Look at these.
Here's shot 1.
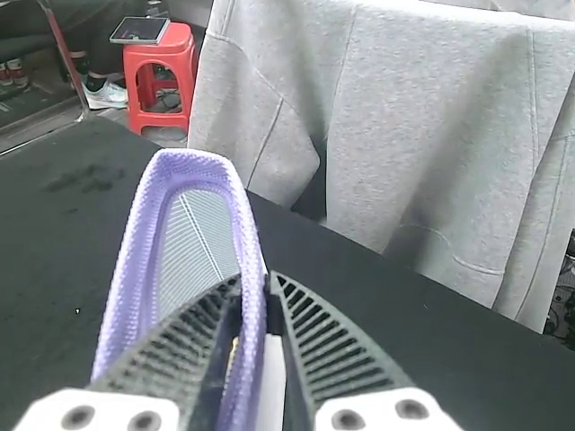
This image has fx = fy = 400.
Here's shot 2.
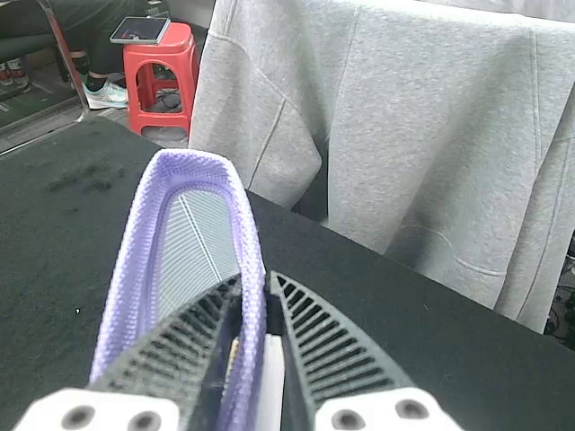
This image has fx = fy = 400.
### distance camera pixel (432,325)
46.6 cm.

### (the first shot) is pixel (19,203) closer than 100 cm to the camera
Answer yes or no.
Yes.

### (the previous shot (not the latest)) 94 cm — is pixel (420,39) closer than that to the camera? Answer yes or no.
Yes.

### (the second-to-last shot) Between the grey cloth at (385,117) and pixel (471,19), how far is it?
13.8 cm.

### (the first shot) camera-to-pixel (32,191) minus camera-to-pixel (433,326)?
13.7 cm.

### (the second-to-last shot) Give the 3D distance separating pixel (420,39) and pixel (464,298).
30.8 cm.

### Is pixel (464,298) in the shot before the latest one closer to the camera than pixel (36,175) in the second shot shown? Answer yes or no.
Yes.

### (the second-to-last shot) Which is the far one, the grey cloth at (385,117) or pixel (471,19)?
The grey cloth at (385,117).

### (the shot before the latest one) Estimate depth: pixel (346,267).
52.1 cm.

